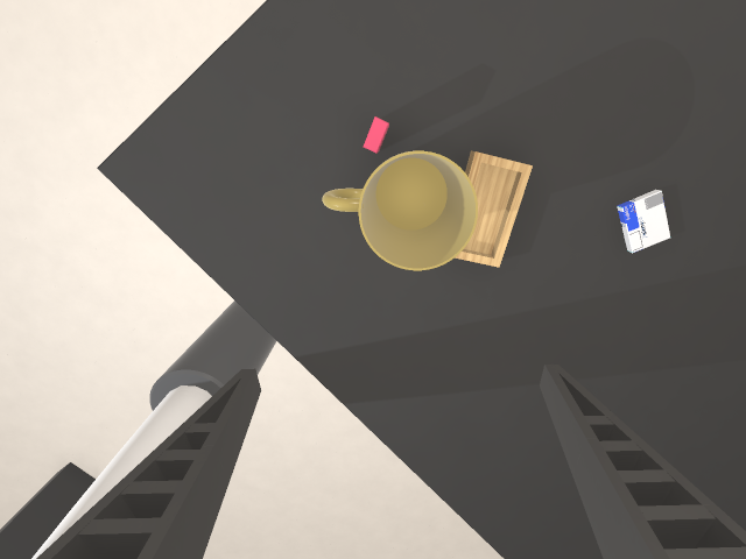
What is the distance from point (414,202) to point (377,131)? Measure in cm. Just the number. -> 8.6
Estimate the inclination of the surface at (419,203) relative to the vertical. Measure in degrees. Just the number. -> 90
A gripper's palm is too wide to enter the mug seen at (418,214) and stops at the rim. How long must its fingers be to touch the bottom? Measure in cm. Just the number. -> 9.7
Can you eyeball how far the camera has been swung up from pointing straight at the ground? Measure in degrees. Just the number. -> 20
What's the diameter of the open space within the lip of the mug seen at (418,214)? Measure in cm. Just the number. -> 8.2
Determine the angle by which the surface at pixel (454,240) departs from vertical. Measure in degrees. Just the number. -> 3
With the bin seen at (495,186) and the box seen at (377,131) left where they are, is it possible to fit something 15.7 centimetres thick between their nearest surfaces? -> no
